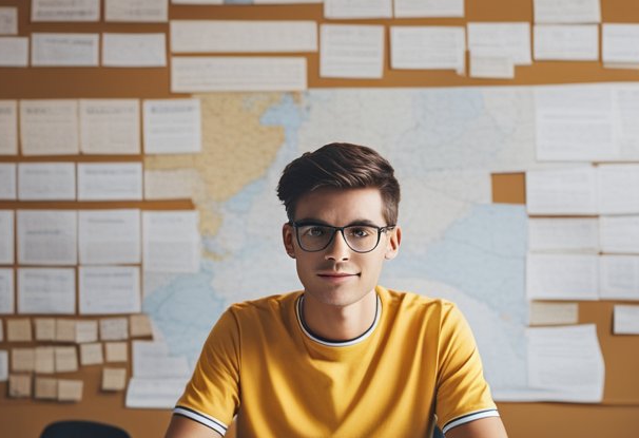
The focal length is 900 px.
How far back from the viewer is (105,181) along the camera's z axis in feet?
9.84

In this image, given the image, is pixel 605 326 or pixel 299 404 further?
pixel 605 326

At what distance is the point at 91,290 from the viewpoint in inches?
118

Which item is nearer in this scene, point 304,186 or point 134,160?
point 304,186

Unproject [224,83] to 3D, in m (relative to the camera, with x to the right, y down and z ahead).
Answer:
(-0.31, -0.45, 2.99)

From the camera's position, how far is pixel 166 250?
2984 millimetres

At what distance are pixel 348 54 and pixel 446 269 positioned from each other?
0.78 meters

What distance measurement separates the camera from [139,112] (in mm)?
3003

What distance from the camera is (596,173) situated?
2.97 m

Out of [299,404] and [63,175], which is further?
[63,175]

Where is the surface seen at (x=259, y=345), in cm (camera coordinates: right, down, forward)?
(-12, 26, 186)

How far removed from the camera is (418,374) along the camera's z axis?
184cm

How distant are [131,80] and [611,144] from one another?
63.3 inches

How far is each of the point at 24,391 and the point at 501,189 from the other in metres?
1.71

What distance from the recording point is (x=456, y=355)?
1.85m

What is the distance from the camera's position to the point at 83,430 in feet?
7.56

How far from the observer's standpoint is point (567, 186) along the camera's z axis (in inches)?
117

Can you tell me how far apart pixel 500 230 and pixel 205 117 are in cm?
105

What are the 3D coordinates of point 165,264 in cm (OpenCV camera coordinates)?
(-51, 15, 299)

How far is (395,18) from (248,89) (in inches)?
21.5

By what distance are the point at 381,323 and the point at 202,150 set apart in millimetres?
1299
